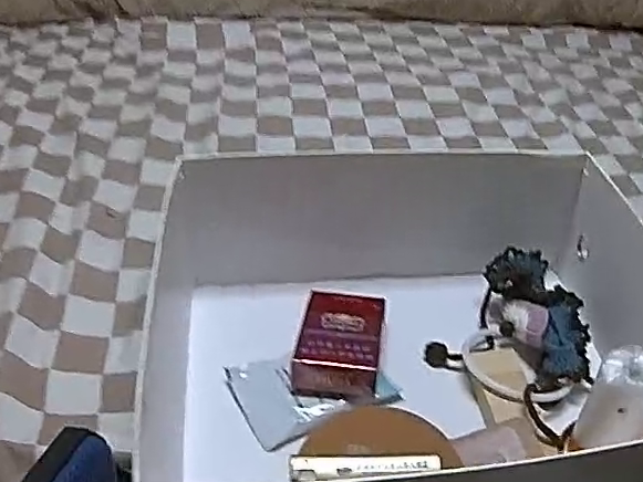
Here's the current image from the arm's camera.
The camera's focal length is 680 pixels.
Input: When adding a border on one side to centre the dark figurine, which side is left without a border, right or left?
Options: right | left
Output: left
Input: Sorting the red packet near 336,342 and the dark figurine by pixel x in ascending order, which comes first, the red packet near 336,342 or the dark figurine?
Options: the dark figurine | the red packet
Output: the red packet
